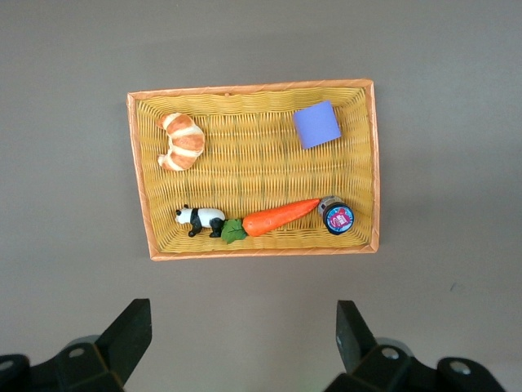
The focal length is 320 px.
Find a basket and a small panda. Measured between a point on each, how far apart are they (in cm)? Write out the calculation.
Basket: pixel (254, 167), depth ≈ 57.6 cm
Small panda: pixel (201, 218), depth ≈ 56.5 cm
Difference across the image ≈ 13.1 cm
Depth difference = 57.6 - 56.5 = 1.1 cm
Distance = √(difference across the image² + depth difference²) = √(13.1² + 1.1²) = 13.1 cm
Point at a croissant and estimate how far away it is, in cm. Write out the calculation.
Pixel: (185, 135)
Opposite edges: (180, 113), (181, 170)
Apparent size = √((181 - 180)² + (170 - 113)²) = 57 px
Actual size ≈ 9.4 cm
Distance = focal length · actual size / apparent size = 320 · 9.4 / 57 = 52.8 cm
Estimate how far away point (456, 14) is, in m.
0.53
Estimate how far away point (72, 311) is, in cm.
63.6
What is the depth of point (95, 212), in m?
0.60
